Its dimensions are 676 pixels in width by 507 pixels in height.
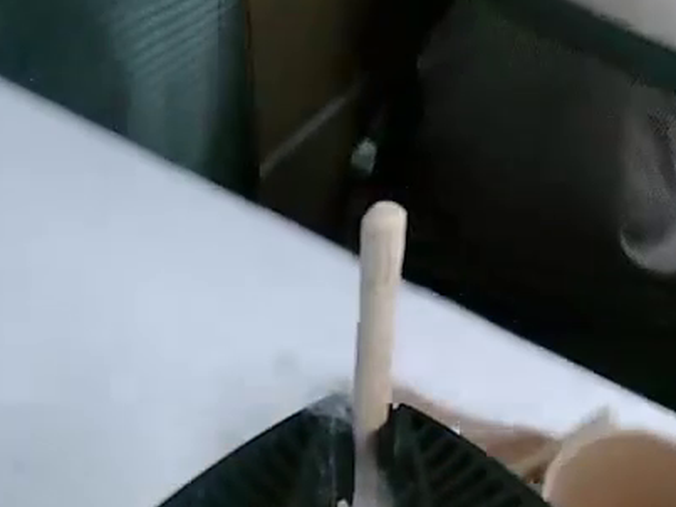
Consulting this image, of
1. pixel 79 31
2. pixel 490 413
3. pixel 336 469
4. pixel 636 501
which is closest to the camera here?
pixel 336 469

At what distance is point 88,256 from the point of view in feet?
1.676

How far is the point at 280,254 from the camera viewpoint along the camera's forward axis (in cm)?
53.1

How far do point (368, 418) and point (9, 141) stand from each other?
0.515 metres

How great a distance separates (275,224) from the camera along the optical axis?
0.553 meters

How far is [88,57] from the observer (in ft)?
3.040

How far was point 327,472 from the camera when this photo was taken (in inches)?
4.83

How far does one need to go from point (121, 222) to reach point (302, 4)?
27.73 inches

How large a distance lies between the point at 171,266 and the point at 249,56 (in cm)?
66.4

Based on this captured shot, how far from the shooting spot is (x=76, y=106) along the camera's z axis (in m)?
0.942

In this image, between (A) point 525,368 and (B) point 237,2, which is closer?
(A) point 525,368

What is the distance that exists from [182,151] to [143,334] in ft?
2.231

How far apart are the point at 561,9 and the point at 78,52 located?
0.610 meters

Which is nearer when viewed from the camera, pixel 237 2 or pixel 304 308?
pixel 304 308

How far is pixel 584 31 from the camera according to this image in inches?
19.57

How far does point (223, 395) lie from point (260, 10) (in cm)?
75.6

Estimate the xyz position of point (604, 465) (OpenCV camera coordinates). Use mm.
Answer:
(100, 80, 275)

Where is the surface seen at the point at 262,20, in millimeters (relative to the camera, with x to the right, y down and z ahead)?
(-104, -324, 1091)

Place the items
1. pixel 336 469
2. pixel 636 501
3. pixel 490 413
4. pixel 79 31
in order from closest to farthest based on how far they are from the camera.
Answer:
pixel 336 469, pixel 636 501, pixel 490 413, pixel 79 31

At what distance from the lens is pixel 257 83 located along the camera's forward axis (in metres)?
1.145

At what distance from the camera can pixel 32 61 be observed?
2.860 feet

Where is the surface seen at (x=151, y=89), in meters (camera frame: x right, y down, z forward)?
(-0.240, -0.211, 1.019)

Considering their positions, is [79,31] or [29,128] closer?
[29,128]
